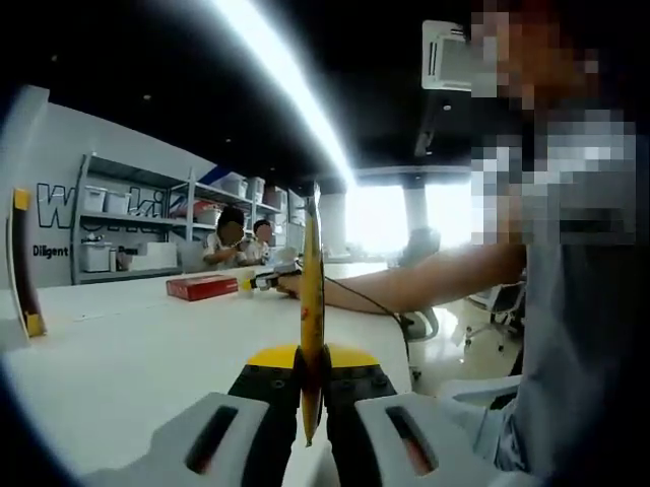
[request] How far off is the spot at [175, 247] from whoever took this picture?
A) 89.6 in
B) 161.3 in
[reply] A) 89.6 in
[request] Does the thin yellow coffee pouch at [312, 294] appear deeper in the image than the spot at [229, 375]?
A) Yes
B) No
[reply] B) No
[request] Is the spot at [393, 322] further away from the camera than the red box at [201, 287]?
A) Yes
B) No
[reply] B) No
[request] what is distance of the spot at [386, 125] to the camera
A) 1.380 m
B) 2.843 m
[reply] B) 2.843 m
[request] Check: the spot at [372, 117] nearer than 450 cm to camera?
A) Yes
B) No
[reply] A) Yes
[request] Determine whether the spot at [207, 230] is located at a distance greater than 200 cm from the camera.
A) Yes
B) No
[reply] A) Yes
